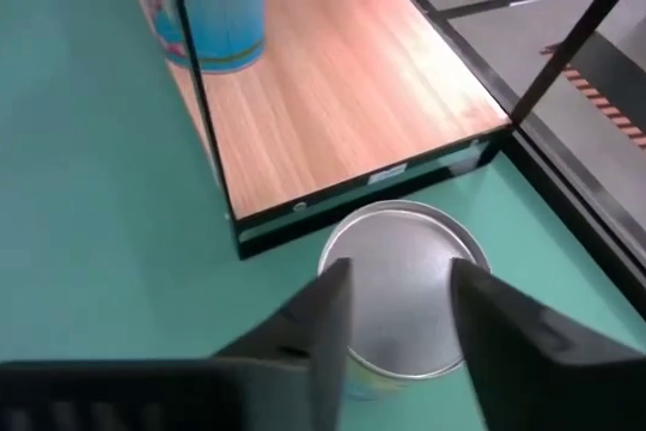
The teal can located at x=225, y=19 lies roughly 20.0 centimetres from the fingertips.
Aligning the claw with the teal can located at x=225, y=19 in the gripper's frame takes 9.7 centimetres left and 8.3 centimetres up.
